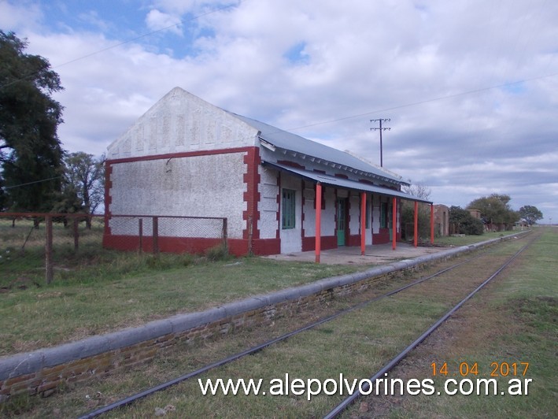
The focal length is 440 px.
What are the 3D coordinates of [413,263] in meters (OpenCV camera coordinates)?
(4.78, 1.91, 15.50)

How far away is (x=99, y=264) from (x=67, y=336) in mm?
8513

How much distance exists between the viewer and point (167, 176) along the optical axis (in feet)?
57.7

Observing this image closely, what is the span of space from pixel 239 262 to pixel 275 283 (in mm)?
4140

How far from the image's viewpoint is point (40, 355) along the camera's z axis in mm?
4474

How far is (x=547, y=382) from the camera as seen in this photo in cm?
492

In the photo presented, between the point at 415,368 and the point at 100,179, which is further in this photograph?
the point at 100,179

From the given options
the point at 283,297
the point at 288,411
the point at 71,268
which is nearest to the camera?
the point at 288,411

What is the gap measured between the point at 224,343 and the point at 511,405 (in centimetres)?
370

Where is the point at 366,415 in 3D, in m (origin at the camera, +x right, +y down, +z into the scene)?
(0.83, 1.94, 4.13)

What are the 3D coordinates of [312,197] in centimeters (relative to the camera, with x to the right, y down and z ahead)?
(141, -52, 1859)

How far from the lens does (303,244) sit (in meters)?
17.8

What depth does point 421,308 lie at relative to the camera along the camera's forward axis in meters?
8.99

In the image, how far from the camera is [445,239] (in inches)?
1356

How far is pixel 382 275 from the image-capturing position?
12.7 m

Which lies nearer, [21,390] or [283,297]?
[21,390]

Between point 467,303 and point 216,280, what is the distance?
5.56 metres

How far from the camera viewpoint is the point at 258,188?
50.3ft

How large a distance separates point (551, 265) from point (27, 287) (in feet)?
60.8

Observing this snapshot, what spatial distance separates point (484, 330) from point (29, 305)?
7.32 meters

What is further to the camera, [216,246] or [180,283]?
[216,246]

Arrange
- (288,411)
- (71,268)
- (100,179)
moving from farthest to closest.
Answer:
(100,179) > (71,268) > (288,411)

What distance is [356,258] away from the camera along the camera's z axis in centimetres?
1608
